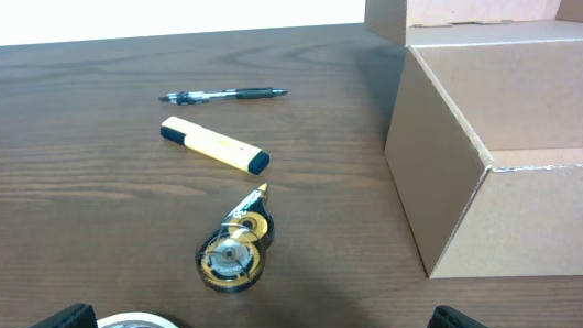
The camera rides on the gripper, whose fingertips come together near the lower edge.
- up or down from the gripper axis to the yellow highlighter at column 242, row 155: down
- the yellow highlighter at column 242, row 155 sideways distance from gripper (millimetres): left by 15
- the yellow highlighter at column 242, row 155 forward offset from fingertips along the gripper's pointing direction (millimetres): 230
